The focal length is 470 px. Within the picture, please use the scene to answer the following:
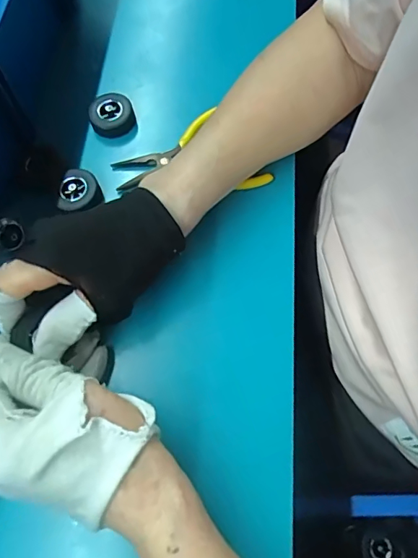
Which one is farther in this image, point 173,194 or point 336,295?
point 336,295

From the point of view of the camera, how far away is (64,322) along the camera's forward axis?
291 millimetres

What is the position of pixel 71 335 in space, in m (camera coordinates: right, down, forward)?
(-0.084, 0.033, 0.294)

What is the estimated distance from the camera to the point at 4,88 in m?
0.318

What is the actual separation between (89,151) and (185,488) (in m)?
0.282

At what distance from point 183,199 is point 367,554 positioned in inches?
16.00

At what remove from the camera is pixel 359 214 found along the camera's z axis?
0.355m

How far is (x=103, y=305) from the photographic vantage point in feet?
0.954

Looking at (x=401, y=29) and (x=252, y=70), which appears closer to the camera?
(x=401, y=29)

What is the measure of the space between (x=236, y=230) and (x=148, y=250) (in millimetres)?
88

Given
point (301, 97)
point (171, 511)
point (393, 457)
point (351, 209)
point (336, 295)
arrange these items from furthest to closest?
point (393, 457) > point (336, 295) > point (351, 209) > point (301, 97) > point (171, 511)

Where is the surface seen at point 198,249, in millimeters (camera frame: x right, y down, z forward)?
(-8, -24, 361)

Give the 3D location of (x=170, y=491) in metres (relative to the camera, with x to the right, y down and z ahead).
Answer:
(-0.019, 0.104, 0.247)

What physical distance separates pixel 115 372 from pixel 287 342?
0.400ft

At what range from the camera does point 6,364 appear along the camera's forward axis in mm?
273

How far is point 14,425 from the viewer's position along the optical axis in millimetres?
251

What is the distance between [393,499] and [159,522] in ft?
1.035

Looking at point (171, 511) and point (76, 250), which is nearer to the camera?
point (171, 511)

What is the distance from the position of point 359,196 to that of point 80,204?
213 mm

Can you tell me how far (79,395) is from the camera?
9.94 inches

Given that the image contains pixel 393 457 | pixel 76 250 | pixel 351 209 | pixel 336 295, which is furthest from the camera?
pixel 393 457

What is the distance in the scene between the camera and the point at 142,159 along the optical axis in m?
0.378

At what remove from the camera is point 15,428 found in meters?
0.249
